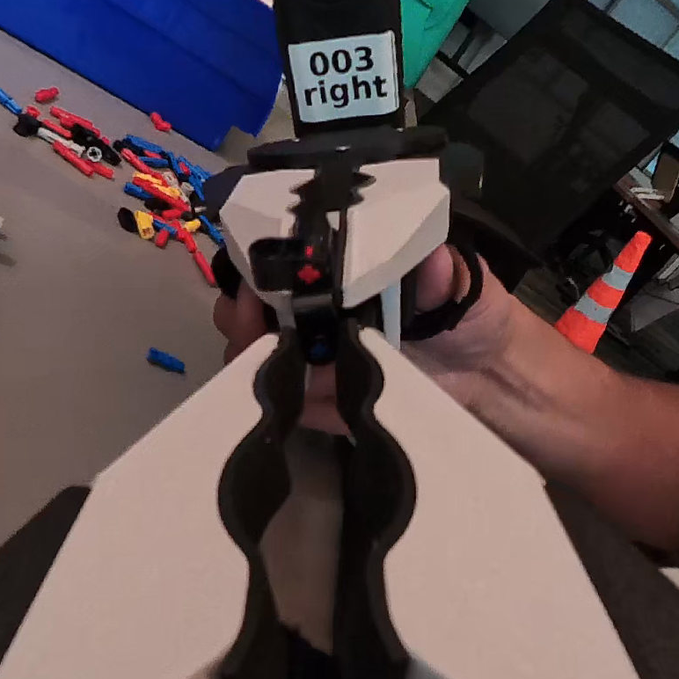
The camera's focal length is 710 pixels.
Pixel [568, 352] is further than pixel [218, 514] by how much, in millimetres? Format: JSON
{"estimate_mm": 279}
Pixel [664, 355] is further than the desk at [32, 384] by how much, in millimetres? Format: JSON
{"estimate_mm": 4401}
Pixel [311, 75] is further than pixel [303, 172] by how much, in millimetres? Format: JSON
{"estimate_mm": 42}
